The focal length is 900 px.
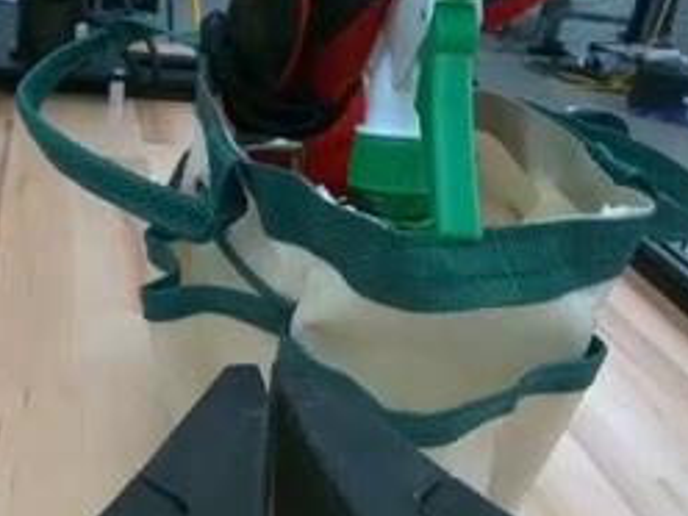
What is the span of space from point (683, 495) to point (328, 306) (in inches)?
9.46

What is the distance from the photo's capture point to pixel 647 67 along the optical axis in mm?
4422

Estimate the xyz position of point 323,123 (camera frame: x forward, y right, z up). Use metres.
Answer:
(0.280, -0.008, 0.041)

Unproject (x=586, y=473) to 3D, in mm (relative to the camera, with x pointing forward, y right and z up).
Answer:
(397, 98, -89)

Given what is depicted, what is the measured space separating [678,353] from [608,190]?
0.910 feet

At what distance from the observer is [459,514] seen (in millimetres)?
70

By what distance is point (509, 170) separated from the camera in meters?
0.308

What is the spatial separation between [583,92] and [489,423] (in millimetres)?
4606

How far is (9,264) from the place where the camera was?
1.463 ft

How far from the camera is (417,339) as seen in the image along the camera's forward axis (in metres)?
0.226

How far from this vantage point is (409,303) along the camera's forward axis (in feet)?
0.715

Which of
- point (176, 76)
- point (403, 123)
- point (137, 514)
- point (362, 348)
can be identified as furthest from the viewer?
point (176, 76)

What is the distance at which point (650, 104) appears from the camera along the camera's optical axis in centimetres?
441.7

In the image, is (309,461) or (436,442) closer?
(309,461)

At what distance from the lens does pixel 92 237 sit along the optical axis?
490 millimetres

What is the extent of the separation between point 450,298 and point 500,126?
0.111 meters

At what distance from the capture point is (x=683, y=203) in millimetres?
309

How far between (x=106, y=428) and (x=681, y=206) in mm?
221

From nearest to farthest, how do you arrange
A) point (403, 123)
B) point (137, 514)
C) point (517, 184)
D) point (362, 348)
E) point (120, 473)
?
1. point (137, 514)
2. point (362, 348)
3. point (403, 123)
4. point (517, 184)
5. point (120, 473)

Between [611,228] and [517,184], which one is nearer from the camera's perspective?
[611,228]

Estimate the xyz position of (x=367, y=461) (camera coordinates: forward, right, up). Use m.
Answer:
(0.079, 0.002, -0.017)

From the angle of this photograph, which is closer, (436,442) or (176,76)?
(436,442)

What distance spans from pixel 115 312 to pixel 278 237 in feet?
0.740
